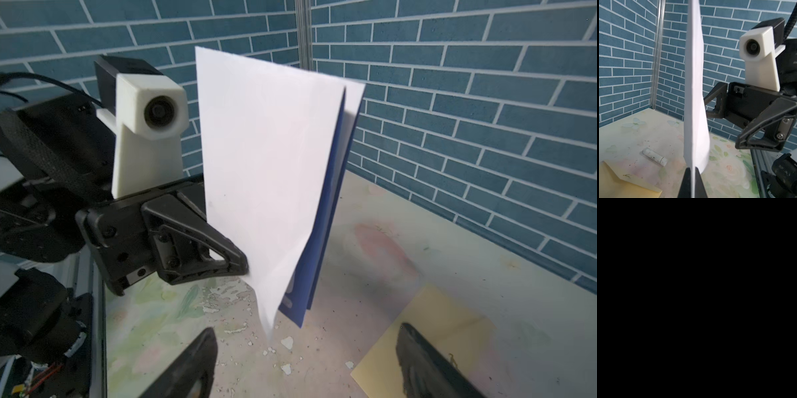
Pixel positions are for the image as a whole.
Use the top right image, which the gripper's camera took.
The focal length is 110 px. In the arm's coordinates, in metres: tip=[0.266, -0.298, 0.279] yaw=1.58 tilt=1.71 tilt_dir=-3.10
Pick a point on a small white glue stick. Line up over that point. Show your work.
Small white glue stick: pixel (655, 156)
Where the gripper would land: (690, 172)
Offset right in the picture ≈ -0.074 m
Offset up in the picture ≈ 0.273 m
Picture right, in the arm's axes = (cos(yaw), sin(yaw)) = (cos(1.58), sin(1.58)) = (-0.009, 1.000)
Picture up, in the arm's axes = (-sin(yaw), cos(yaw)) = (-1.000, -0.009)
Move = offset right * picture right + offset up * picture up = -0.074 * (-0.009, 1.000) + 0.273 * (-1.000, -0.009) = (-0.272, -0.076) m
New position = tip + move = (0.266, -0.298) + (-0.272, -0.076) = (-0.006, -0.374) m
Length of the move = sqrt((-0.272)^2 + (-0.076)^2) = 0.282 m
Lined up before the move (within 0.02 m)? 0.282 >= 0.02, so no
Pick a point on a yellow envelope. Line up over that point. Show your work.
Yellow envelope: pixel (613, 183)
Where the gripper would land: (690, 172)
Offset right in the picture ≈ -0.168 m
Offset up in the picture ≈ 0.177 m, ignoring height (the point only appears below the landing spot because of the viewpoint)
Picture right, in the arm's axes = (cos(yaw), sin(yaw)) = (cos(1.58), sin(1.58)) = (-0.009, 1.000)
Picture up, in the arm's axes = (-sin(yaw), cos(yaw)) = (-1.000, -0.009)
Move = offset right * picture right + offset up * picture up = -0.168 * (-0.009, 1.000) + 0.177 * (-1.000, -0.009) = (-0.175, -0.170) m
New position = tip + move = (0.266, -0.298) + (-0.175, -0.170) = (0.091, -0.468) m
Length of the move = sqrt((-0.175)^2 + (-0.170)^2) = 0.244 m
Lined up before the move (within 0.02 m)? 0.244 >= 0.02, so no
